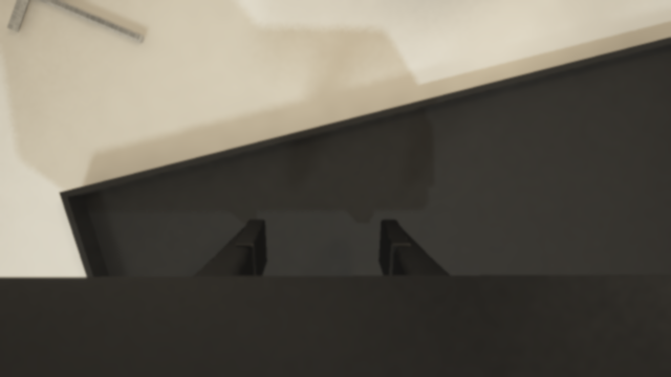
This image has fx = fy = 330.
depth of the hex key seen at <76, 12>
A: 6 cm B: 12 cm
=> B
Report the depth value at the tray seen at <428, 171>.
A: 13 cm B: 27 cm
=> A
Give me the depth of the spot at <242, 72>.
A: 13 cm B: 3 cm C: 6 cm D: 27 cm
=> A
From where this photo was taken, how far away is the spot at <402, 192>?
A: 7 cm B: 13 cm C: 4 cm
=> B
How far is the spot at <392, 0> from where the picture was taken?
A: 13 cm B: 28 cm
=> A
